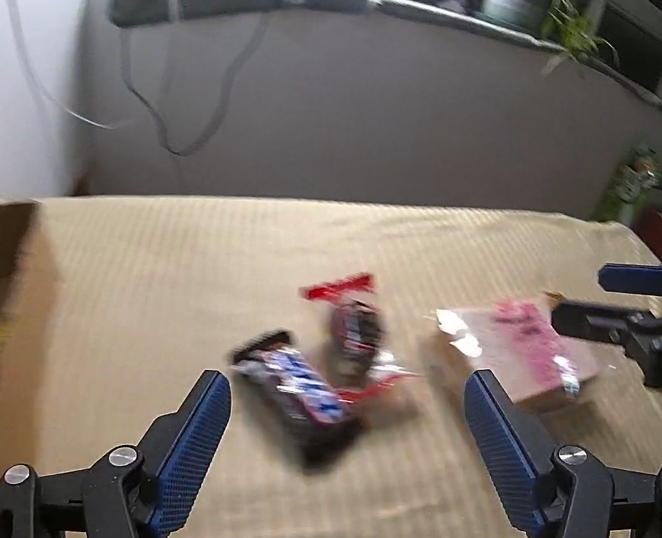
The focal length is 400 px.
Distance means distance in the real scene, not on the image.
**How far is pixel (52, 417) away from pixel (640, 266)? No need to be exact.**
~0.36 metres

**How far is pixel (539, 116) away from pixel (26, 236)? No need to be exact.**
~0.84 metres

**How far is pixel (464, 23) away from pixel (309, 242)? No need to be exact.**
~0.52 metres

**What depth does the camera see pixel (539, 116) at? No need to be exact.**
~0.69 metres

